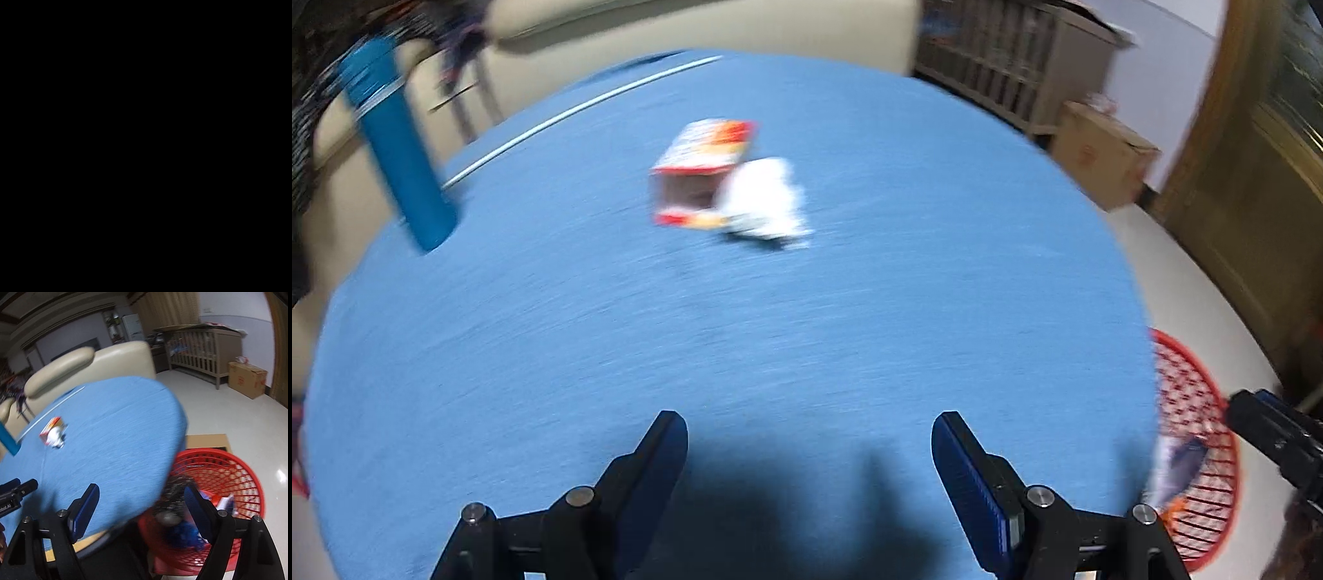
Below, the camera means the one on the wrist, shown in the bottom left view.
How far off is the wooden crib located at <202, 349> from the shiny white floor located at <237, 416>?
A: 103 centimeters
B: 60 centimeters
A
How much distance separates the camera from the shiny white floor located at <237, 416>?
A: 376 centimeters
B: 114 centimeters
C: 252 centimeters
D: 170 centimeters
B
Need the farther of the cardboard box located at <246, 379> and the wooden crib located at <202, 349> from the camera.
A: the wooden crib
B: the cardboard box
A
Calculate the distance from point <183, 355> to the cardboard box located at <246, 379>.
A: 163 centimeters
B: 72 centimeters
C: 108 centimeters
C
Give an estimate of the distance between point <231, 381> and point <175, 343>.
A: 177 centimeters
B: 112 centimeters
B
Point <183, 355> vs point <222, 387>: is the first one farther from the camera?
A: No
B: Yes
B
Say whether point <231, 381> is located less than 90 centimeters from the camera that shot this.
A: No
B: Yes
A
